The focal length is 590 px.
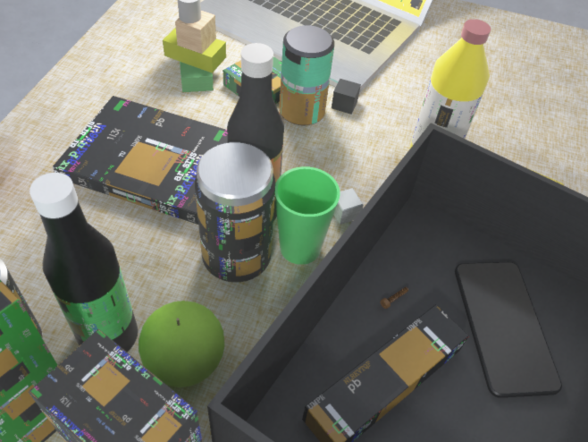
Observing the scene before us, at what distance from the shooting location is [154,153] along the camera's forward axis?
0.750 metres

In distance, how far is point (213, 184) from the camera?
21.89 inches

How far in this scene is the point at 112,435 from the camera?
15.28 inches

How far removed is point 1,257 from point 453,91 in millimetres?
550

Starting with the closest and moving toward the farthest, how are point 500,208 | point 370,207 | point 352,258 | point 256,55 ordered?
point 256,55
point 370,207
point 352,258
point 500,208

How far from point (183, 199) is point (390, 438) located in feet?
1.154

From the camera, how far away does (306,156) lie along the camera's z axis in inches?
31.25

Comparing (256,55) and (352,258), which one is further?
(352,258)

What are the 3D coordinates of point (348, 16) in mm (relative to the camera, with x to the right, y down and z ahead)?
(90, -338, 979)

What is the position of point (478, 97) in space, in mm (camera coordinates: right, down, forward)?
(220, -148, 705)

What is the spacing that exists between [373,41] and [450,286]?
1.475ft

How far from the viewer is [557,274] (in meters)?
0.697

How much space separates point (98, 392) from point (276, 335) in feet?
0.515

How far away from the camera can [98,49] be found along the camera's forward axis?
2.963 ft

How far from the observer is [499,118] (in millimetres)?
866

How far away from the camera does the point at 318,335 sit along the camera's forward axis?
2.063ft

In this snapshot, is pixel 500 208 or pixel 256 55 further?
pixel 500 208
